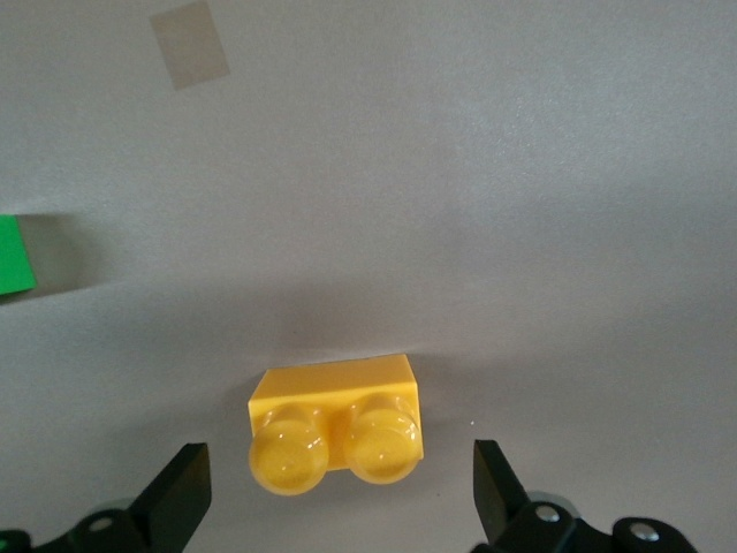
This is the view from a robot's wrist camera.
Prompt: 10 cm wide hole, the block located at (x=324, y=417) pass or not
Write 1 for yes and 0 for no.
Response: 1

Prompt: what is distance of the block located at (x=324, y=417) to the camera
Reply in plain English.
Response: The block located at (x=324, y=417) sits 16.4 cm from the camera.

